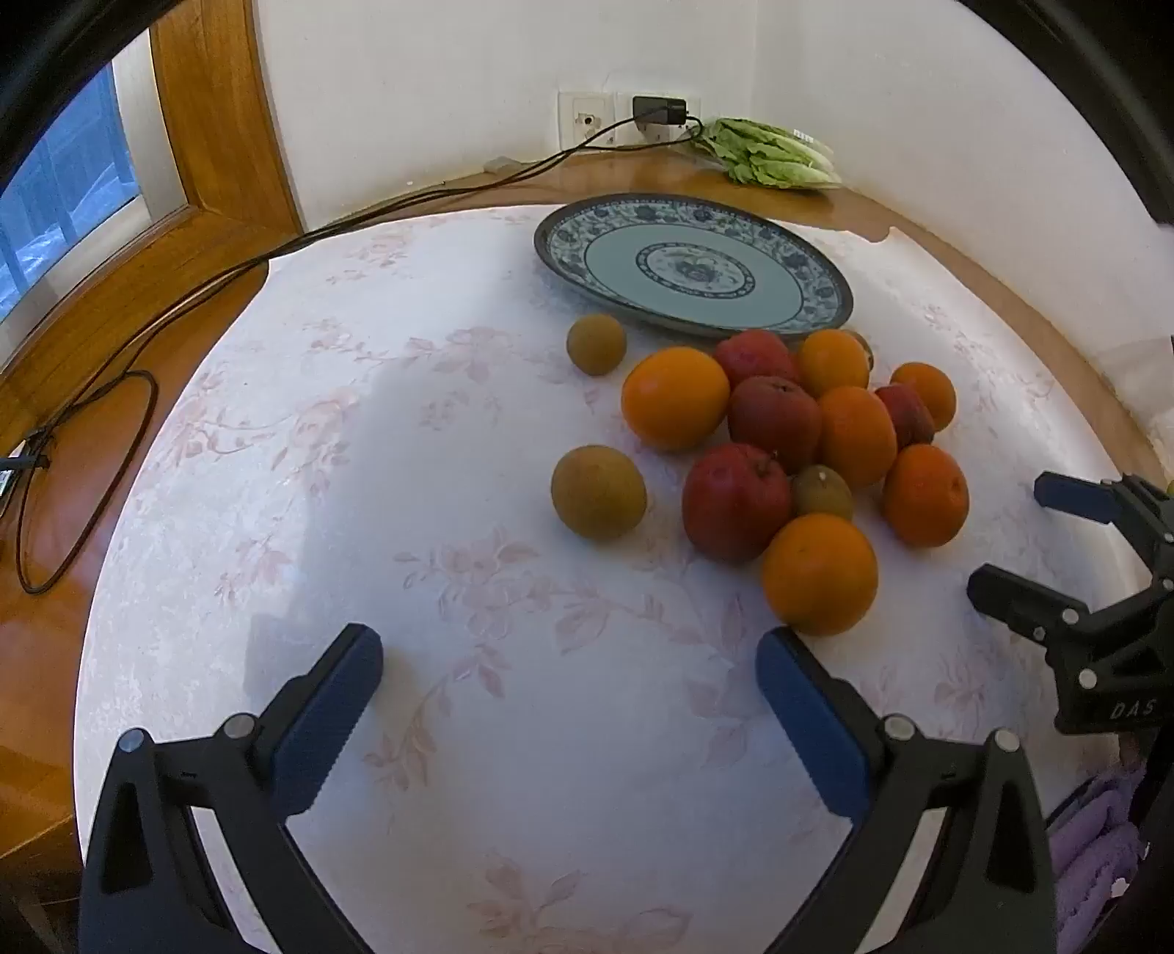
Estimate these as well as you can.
Camera's view: is rightward or leftward the way to push the brownish round fruit @ (596, 339) so it ends up touching the large orange @ (821, 574)?
Answer:
rightward
To correct an aim that landed on the large orange @ (821, 574) when the brownish round fruit @ (596, 339) was the target, which way in the image should it move, right or left?
Answer:
left
To bring the camera into contact with one of the brownish round fruit @ (596, 339) or the large orange @ (821, 574), which needs more travel?
Answer:
the brownish round fruit
Which direction should the large orange @ (821, 574) be pushed, toward the camera or away from the camera, so it ends up the same distance from the lens as the brownish round fruit @ (596, 339)?
Answer:
away from the camera
